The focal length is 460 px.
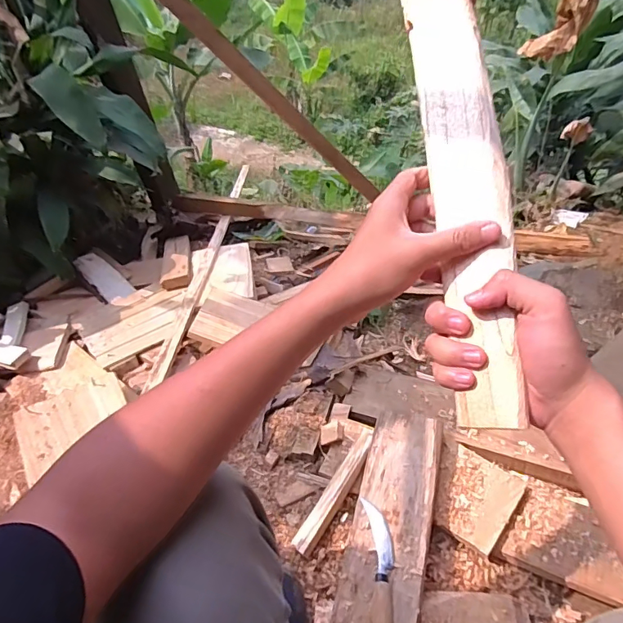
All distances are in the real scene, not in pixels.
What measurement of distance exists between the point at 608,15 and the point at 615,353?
1.77m

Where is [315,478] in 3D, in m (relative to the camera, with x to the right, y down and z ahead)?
(0.006, 0.309, 0.866)

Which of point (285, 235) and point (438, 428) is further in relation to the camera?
point (285, 235)

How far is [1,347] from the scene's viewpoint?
43.38 inches

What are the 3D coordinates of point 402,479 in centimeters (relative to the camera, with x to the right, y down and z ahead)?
(14.4, 26.6, 74.6)

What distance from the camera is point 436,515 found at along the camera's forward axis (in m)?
0.75

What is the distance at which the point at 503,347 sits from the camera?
33.5cm

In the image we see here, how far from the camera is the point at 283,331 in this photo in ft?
1.13

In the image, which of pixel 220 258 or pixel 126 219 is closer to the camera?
pixel 220 258

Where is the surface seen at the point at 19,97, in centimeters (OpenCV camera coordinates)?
(-78.2, -57.2, 121.0)

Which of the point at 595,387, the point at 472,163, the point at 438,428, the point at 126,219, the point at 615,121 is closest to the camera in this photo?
the point at 595,387

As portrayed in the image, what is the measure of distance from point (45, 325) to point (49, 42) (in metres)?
0.75

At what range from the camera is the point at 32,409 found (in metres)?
0.91

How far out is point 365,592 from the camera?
65.4 centimetres

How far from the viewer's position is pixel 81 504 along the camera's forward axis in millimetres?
295

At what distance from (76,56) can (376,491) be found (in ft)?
4.41

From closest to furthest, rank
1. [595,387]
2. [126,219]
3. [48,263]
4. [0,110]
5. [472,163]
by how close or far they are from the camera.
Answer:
[595,387]
[472,163]
[0,110]
[48,263]
[126,219]

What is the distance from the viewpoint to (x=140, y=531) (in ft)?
1.02

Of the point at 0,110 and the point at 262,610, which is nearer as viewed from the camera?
the point at 262,610

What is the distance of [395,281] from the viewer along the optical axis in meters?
0.34

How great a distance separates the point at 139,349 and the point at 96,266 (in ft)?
1.51

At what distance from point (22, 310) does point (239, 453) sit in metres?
0.78

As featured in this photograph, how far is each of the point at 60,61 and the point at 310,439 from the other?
1193 mm
